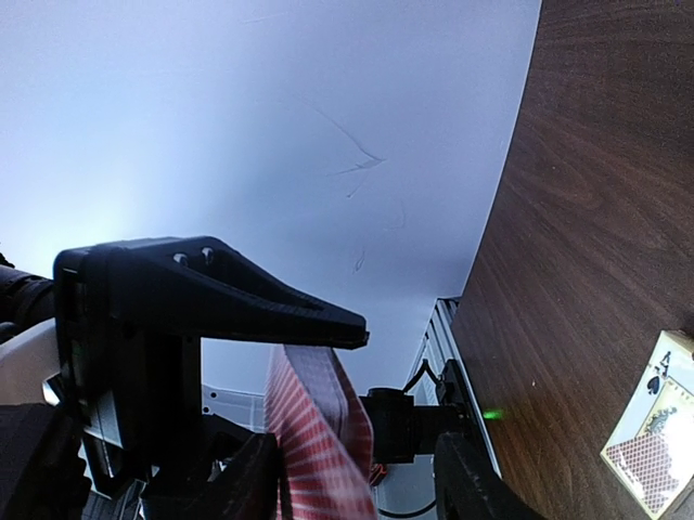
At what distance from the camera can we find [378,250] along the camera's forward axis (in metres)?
0.536

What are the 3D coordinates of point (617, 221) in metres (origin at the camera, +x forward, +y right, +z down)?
(0.219, 0.192, -0.026)

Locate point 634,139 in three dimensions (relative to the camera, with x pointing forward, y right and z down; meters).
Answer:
(0.199, 0.201, -0.084)

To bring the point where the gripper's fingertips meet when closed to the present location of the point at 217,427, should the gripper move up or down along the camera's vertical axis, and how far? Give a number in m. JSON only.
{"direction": "down", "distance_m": 0.023}

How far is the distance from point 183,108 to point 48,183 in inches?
11.07

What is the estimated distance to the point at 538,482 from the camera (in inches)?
9.99

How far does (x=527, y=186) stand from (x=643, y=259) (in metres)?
0.178

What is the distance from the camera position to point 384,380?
2.254ft

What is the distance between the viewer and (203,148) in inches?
17.48

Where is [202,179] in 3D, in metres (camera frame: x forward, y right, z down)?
(0.465, -0.204, -0.106)

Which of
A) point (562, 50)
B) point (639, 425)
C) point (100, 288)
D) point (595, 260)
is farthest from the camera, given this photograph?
point (562, 50)

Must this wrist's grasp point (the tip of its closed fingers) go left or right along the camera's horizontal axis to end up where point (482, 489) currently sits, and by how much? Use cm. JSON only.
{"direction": "right", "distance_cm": 2.5}

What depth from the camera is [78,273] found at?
0.300 feet

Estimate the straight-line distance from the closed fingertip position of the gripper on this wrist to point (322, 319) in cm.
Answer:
4.1

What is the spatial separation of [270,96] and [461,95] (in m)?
0.237

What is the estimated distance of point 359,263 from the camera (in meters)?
0.547

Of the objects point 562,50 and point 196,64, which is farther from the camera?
point 196,64

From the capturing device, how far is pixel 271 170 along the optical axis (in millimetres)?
466

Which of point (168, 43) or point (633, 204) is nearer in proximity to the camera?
point (633, 204)

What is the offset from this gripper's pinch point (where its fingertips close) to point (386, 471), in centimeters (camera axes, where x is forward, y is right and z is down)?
(62.9, 7.4, 42.2)

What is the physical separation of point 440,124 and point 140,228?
45.5 centimetres

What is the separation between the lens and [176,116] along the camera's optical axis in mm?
417

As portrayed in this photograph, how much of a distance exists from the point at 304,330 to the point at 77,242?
59.9 cm

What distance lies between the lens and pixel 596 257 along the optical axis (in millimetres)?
239

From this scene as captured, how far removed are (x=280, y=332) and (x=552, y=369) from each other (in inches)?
10.58

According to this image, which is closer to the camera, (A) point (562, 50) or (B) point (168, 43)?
(A) point (562, 50)

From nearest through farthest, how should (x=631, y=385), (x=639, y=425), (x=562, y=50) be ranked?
(x=639, y=425), (x=631, y=385), (x=562, y=50)
